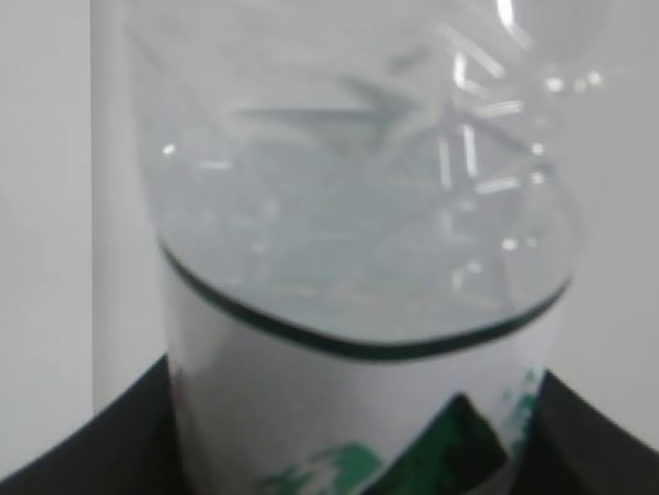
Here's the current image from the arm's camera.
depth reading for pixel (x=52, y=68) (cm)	52
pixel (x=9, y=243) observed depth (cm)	43
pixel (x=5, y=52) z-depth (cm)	46
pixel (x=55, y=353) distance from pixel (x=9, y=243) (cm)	8
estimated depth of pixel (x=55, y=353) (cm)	45
